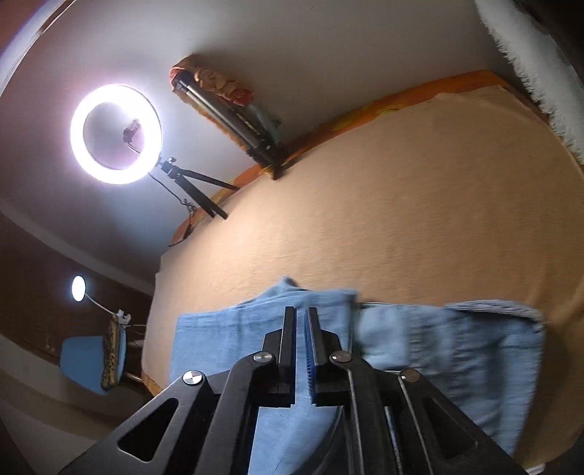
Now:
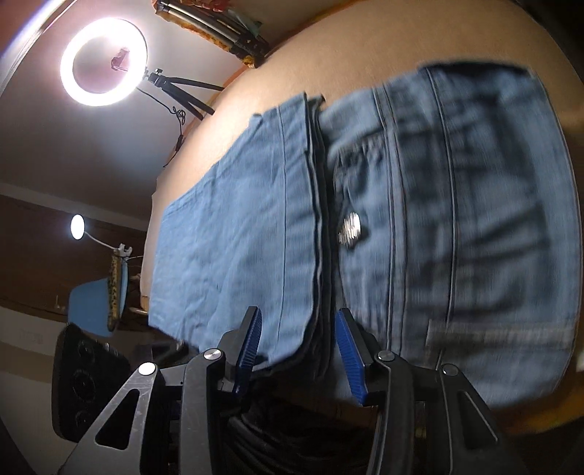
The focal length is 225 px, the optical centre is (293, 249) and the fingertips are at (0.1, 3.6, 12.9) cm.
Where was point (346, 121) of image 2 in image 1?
[380, 343]
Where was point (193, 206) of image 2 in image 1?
[215, 334]
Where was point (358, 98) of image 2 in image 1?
[394, 323]
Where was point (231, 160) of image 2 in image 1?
[260, 318]
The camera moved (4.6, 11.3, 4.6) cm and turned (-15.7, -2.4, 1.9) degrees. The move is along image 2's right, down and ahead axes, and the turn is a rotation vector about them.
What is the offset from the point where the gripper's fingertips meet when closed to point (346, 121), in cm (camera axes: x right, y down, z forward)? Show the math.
In image 1: (380, 343)
Lens distortion: too large to triangulate
Depth by eye ≈ 12.9 cm
Right of the camera ≈ 3.5 cm
Down from the camera ≈ -8.5 cm
Offset = (right, down, depth) − fingertips = (3.5, -8.5, 12.9) − (0.1, 3.6, 12.9) = (3.4, -12.1, 0.0) cm
If I closed now, would that point be between the fingertips? no
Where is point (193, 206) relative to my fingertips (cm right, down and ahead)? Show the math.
In image 1: (215, 334)
Lens distortion: too large to triangulate
Depth by eye ≈ 30.7 cm
Right of the camera ≈ -14.9 cm
Down from the camera ≈ -6.4 cm
Offset = (right, down, depth) − fingertips = (-14.9, -6.4, 30.7) − (0.1, 3.6, 12.9) = (-15.0, -10.0, 17.8) cm
If I closed now, would that point be between the fingertips? no
